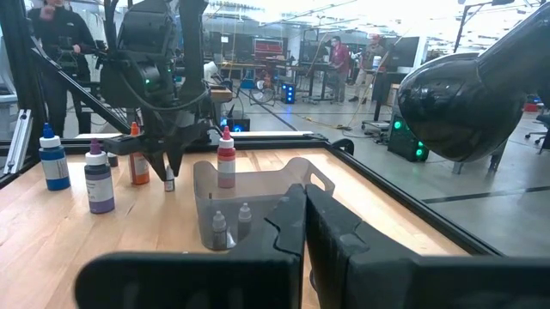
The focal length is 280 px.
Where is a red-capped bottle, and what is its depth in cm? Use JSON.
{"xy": [226, 149], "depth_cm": 46.5}
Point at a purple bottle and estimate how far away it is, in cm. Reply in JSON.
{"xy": [96, 168], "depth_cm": 43.1}
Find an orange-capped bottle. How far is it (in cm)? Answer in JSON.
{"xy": [136, 171], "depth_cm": 54.7}
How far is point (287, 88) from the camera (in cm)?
465.5
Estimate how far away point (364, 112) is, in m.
4.597
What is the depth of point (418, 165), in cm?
305.8
